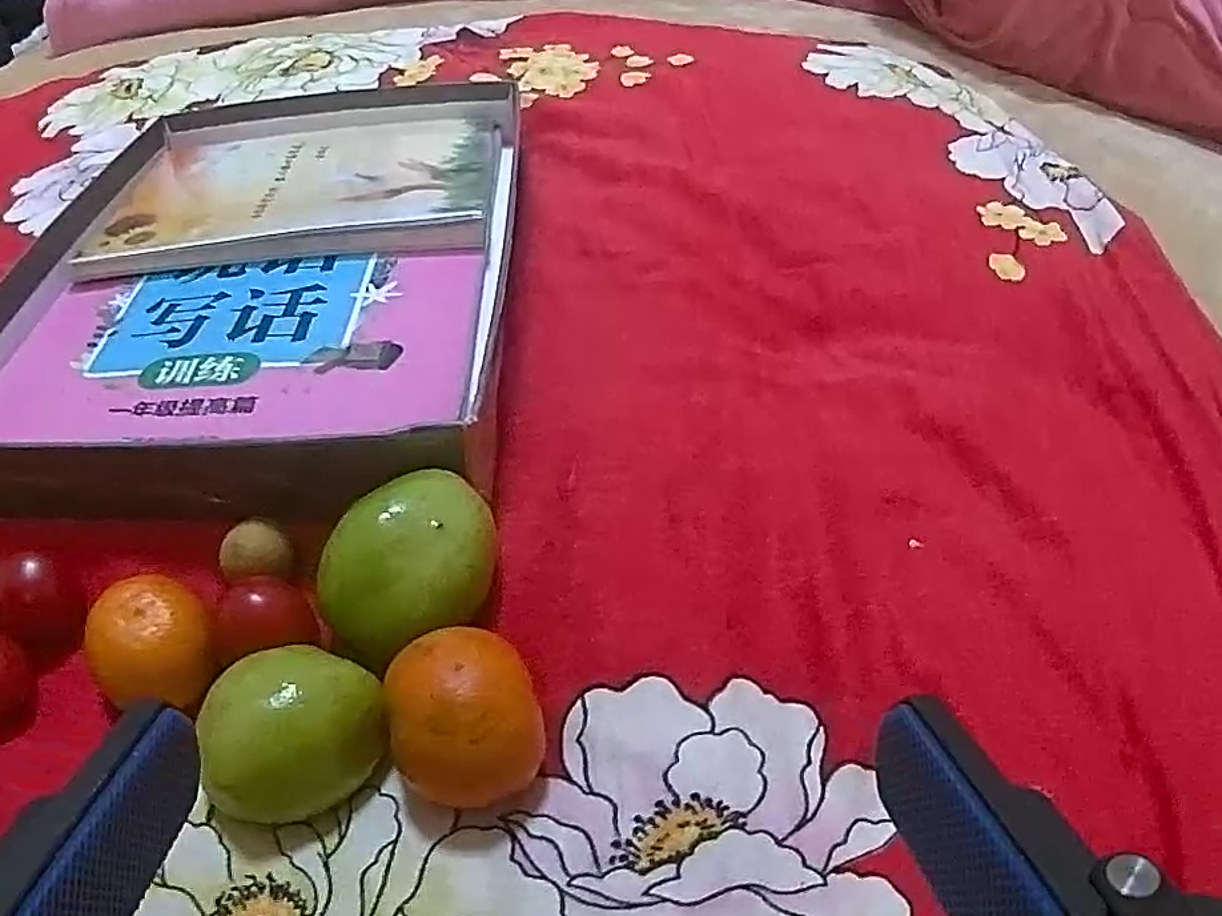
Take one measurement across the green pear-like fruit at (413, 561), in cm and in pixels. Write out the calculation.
True size ≈ 5.0 cm
Edge pixels: (321, 611), (493, 518)
Size in the image = √((493 − 321)² + (611 − 518)²) = 196 px
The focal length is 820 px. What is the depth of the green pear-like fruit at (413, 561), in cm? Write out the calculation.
Distance from the camera = focal length × true size ÷ size in the image = 820 × 5.0 ÷ 196 = 20.9 cm
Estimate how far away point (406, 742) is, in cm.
17.0
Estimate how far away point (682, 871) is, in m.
0.160
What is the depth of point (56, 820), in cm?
7.3
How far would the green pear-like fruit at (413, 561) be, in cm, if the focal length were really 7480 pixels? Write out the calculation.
Distance from the camera = focal length × true size ÷ size in the image = 7480 × 5.0 ÷ 196 = 190.8 cm
